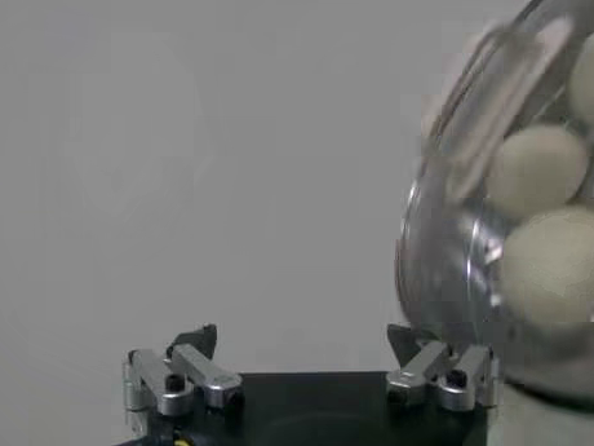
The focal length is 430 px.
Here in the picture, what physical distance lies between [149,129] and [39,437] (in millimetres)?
498

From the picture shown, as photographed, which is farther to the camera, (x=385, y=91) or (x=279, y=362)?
(x=279, y=362)

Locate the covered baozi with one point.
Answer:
(563, 263)

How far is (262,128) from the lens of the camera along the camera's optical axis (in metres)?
0.555

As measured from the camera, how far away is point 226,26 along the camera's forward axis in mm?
529

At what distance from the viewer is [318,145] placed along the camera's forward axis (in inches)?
22.20

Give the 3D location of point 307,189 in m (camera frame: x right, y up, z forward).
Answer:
(0.014, 0.045, 0.574)

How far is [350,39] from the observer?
0.540 m

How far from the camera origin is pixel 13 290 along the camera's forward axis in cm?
57.5

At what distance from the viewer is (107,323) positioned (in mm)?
593

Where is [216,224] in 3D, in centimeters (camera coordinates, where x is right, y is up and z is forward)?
(-11.0, -0.2, 57.5)

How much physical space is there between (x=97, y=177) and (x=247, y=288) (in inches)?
9.89

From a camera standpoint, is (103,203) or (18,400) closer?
(103,203)

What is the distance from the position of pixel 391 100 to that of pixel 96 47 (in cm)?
38.2

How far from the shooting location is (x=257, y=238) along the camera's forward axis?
1.912ft

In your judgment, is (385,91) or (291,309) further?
(291,309)

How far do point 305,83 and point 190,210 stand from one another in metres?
0.224

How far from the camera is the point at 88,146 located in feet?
1.789
